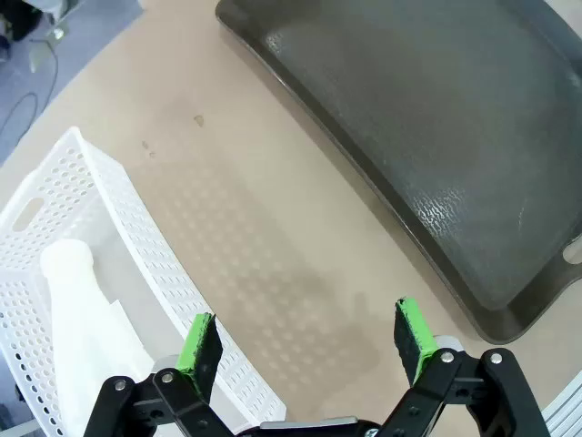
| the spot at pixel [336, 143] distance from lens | 24.0 cm |
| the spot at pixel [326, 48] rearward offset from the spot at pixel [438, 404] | 19.2 cm |
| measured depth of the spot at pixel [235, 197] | 26.5 cm |
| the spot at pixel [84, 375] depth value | 19.1 cm |
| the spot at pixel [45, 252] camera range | 23.3 cm |
